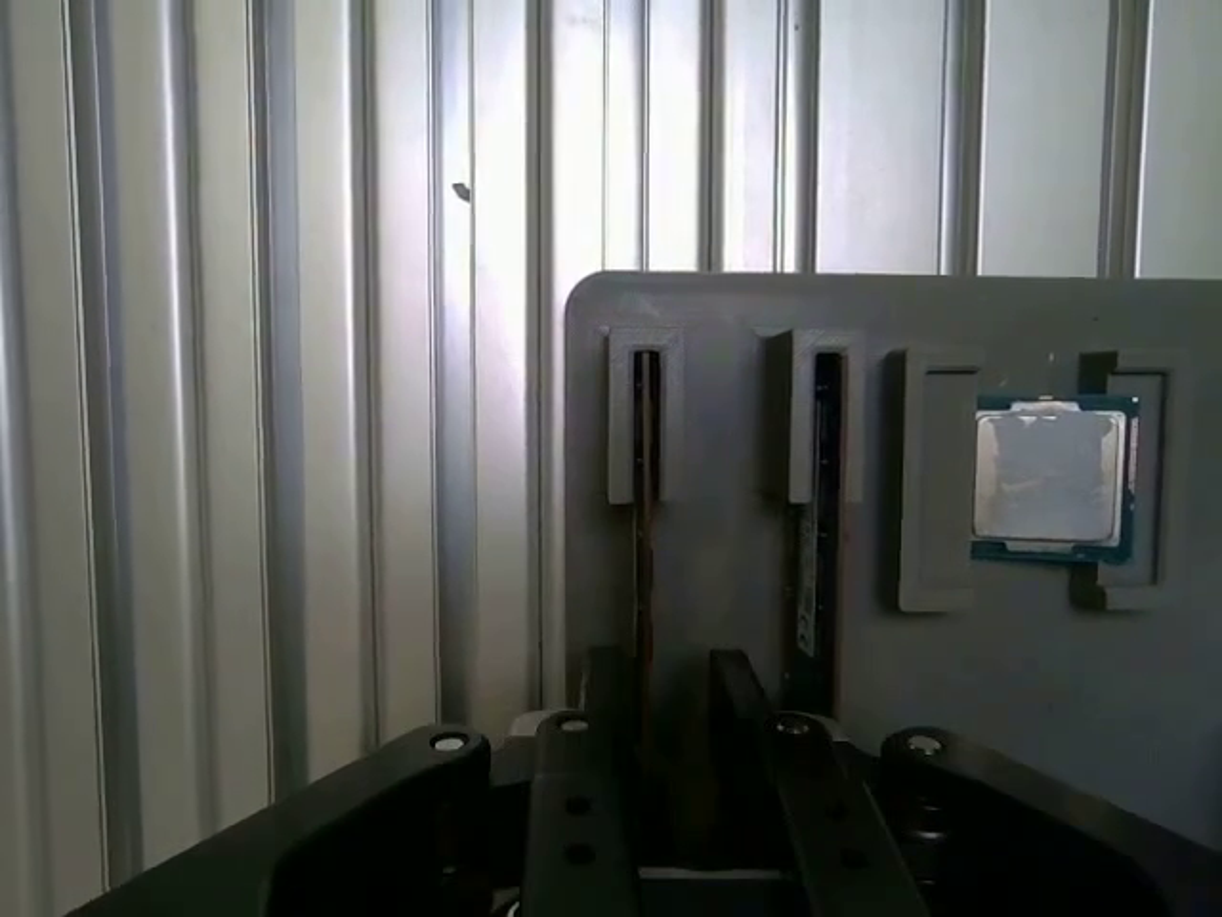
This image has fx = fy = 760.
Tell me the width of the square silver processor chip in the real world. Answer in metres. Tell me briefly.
Just about 0.032 metres.
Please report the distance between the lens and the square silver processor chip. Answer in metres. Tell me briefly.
Around 0.165 metres.
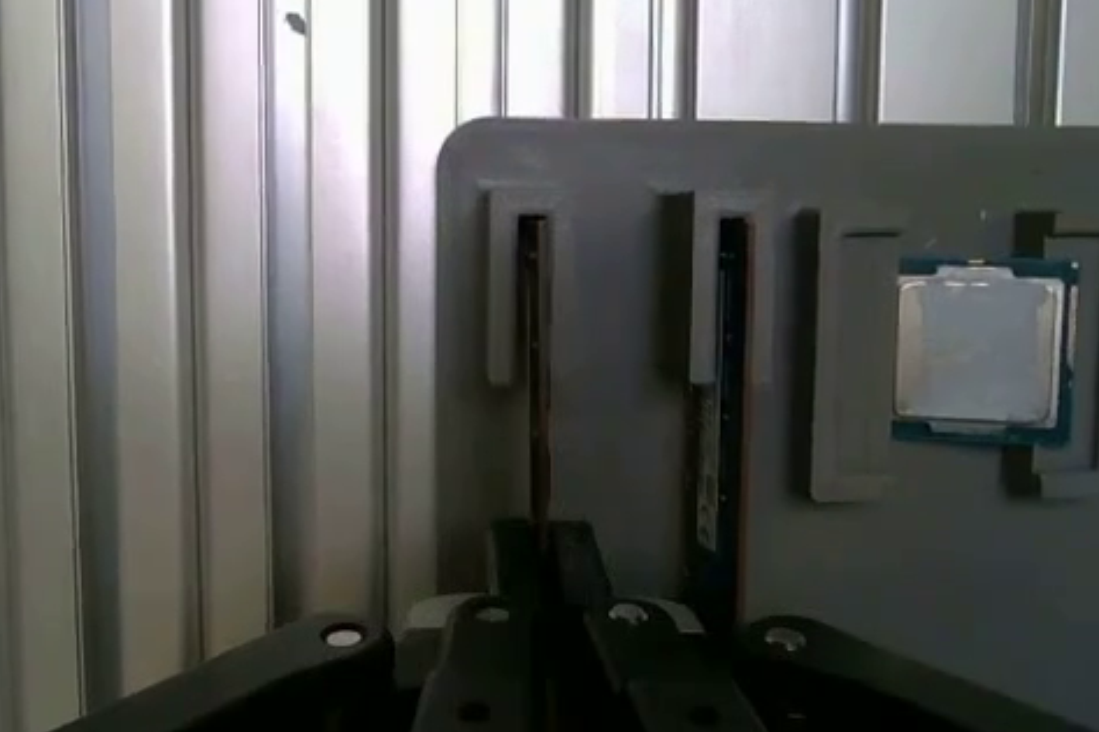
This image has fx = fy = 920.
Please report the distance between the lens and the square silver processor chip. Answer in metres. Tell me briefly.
Around 0.179 metres.
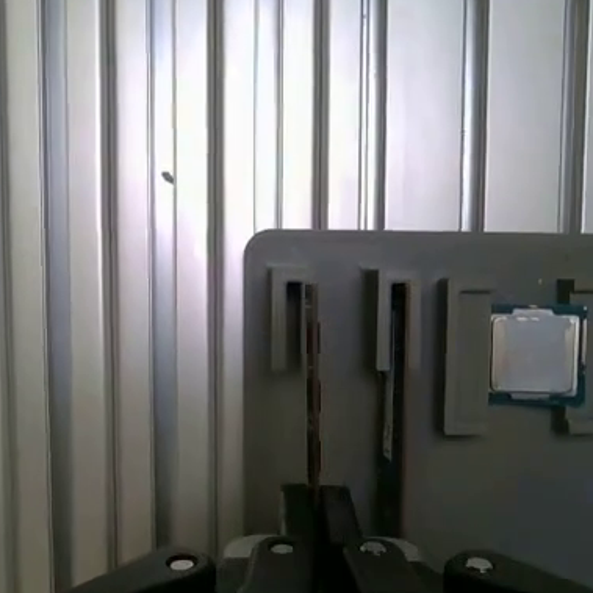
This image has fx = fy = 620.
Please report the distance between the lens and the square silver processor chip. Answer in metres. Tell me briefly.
Around 0.226 metres.
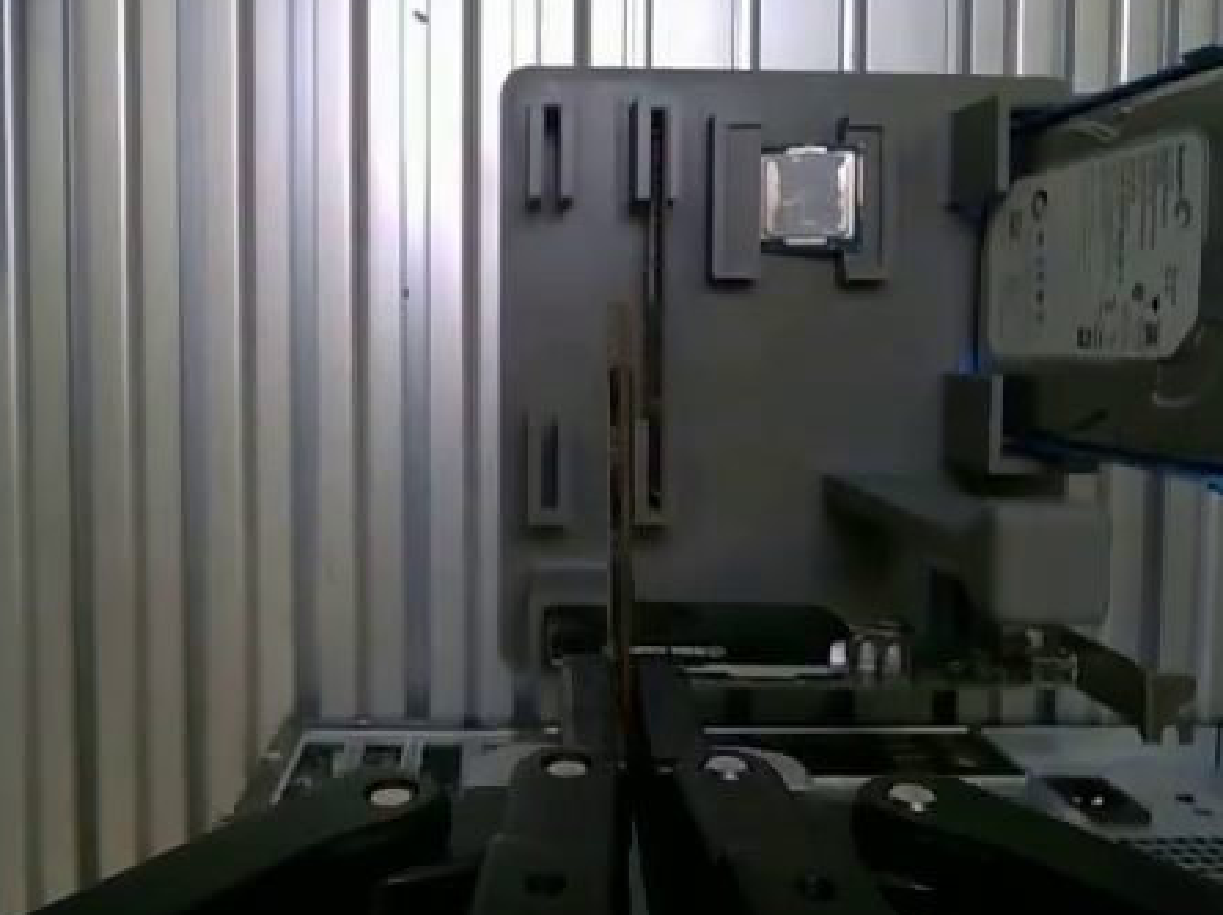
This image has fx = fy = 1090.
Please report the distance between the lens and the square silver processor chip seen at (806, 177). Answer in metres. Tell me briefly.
Around 0.376 metres.
